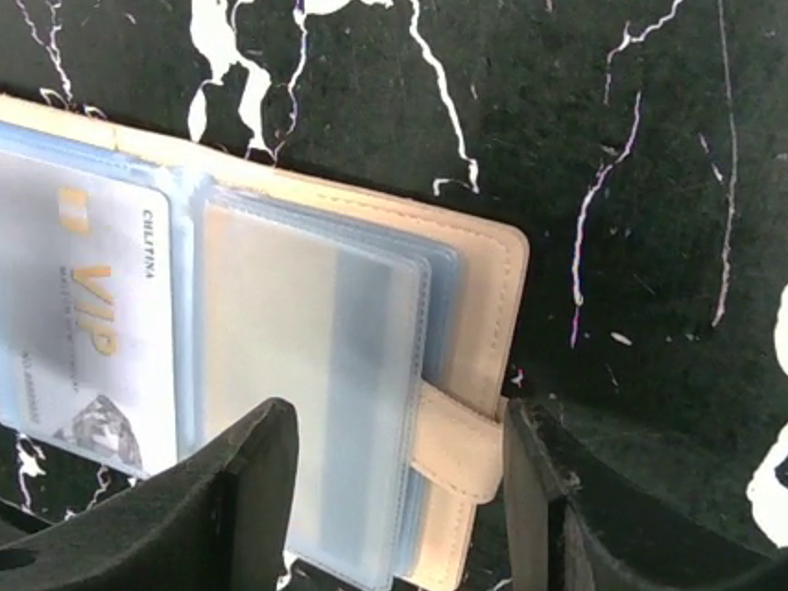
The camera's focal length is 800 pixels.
Input: is the whitish-grey credit card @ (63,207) to the right of the robot's gripper? Return JSON.
Output: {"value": false}
Input: Would a 0.034 metres advance along the gripper axis move the fingertips beyond the level of the whitish-grey credit card? Return JSON.
Output: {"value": false}
